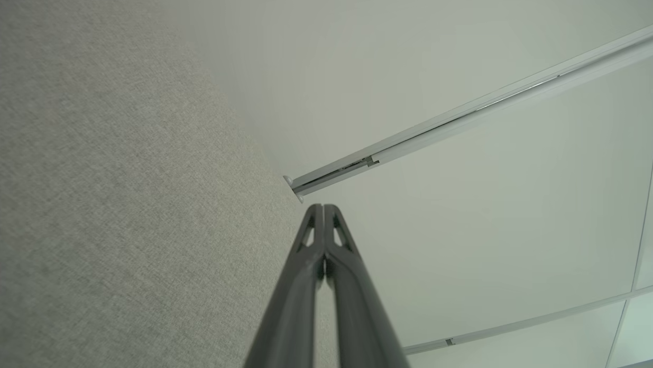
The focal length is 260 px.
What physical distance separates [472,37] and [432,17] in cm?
11.1

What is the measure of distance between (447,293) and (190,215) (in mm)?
1140

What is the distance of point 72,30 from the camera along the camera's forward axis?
0.609ft

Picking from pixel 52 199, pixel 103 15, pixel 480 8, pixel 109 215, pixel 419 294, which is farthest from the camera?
pixel 419 294

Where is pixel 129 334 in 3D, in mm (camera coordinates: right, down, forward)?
(-110, 84, 137)

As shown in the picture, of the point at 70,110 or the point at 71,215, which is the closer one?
the point at 71,215

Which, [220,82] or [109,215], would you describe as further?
[220,82]

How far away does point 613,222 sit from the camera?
0.862m

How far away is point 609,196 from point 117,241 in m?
1.255

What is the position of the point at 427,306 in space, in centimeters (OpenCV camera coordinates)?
(44.2, 53.8, 110.8)

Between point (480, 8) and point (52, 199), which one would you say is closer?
point (52, 199)

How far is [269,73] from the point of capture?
0.663 m

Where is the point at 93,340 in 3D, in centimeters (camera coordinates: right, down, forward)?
(-11.8, 7.9, 12.2)

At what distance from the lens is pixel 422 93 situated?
0.683 meters

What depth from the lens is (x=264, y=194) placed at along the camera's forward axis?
0.342m

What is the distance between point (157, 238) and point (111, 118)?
0.304ft

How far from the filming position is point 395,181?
0.812 metres

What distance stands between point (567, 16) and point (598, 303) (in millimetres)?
1223

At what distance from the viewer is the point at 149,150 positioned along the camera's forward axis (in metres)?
0.202

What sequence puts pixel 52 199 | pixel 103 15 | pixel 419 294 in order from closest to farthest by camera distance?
1. pixel 52 199
2. pixel 103 15
3. pixel 419 294

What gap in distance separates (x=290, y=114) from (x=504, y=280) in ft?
3.455

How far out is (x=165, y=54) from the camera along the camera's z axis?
0.280m

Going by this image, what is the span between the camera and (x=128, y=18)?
25.1cm
